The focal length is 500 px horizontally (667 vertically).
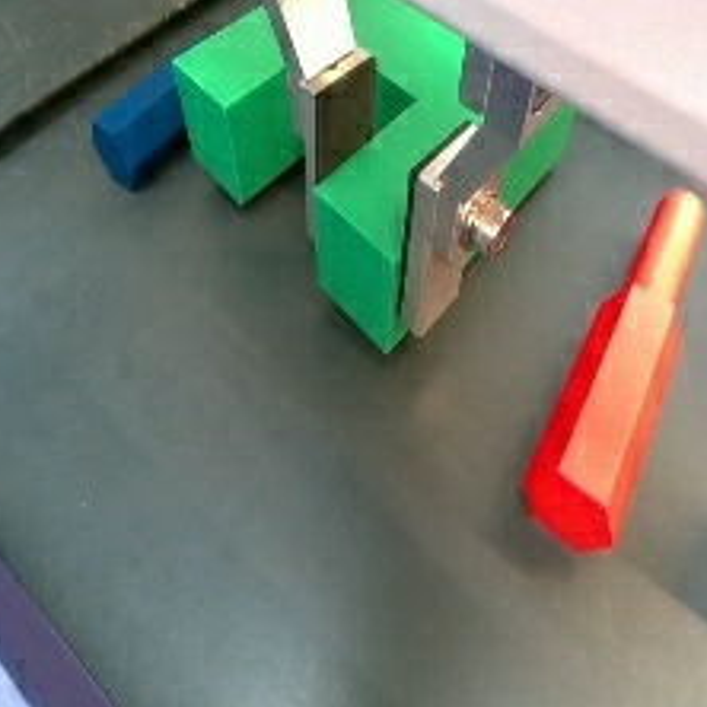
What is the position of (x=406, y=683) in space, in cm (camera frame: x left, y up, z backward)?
(-1.2, -5.6, -11.1)

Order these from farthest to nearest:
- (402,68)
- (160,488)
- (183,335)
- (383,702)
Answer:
(402,68)
(183,335)
(160,488)
(383,702)

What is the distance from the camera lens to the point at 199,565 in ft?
0.41

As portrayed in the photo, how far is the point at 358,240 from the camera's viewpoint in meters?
0.15

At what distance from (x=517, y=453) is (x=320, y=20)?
0.345ft

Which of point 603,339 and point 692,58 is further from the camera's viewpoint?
point 603,339

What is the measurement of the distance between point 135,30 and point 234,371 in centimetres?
15.5

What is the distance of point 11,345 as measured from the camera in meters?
0.16

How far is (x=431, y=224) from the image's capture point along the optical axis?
0.408ft

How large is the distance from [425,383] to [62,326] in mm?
117

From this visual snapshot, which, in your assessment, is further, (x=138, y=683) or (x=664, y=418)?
(x=664, y=418)

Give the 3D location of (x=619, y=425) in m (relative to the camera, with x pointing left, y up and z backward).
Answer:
(-0.063, -0.013, -0.119)

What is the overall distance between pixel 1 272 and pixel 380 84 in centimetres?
14.4

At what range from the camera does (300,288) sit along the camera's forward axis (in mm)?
167

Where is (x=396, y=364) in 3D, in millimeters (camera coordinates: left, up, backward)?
(-13, -3, -152)

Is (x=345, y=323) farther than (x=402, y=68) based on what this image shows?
No

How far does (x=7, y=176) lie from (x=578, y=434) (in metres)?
0.22

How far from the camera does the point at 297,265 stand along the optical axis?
0.17 m

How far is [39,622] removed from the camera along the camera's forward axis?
100 mm

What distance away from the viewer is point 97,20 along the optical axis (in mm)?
220

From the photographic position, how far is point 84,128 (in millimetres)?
211

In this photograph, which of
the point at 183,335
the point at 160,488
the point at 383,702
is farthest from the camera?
the point at 183,335

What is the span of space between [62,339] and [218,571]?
0.269ft
